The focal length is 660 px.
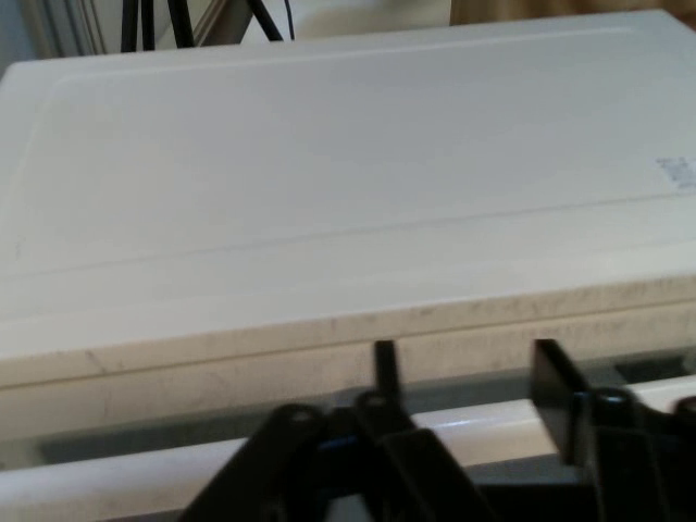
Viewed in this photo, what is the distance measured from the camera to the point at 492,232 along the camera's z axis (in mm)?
305

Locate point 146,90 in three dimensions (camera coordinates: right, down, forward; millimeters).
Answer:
(-131, -110, 430)

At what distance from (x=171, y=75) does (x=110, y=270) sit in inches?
7.95

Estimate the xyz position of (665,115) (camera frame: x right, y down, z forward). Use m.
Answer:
(0.182, -0.083, 0.383)

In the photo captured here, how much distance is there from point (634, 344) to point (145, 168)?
10.29 inches

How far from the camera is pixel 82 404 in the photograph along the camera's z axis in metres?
0.275

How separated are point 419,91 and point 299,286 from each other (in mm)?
194

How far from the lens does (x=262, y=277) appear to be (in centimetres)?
28.6

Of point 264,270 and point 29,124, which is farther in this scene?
point 29,124

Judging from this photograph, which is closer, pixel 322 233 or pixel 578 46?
pixel 322 233

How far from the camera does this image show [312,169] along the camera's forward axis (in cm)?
35.4

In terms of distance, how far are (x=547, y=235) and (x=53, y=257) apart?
225 millimetres

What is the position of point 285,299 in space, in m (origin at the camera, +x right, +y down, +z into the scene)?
(-0.027, 0.017, 0.275)

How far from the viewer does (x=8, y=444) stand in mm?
281

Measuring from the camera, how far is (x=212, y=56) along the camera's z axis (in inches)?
18.71

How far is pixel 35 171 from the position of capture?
357mm

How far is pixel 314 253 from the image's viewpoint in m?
0.298

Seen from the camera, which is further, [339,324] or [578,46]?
[578,46]

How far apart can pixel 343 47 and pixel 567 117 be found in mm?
176

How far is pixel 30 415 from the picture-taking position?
0.274 m

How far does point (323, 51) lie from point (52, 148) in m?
0.199
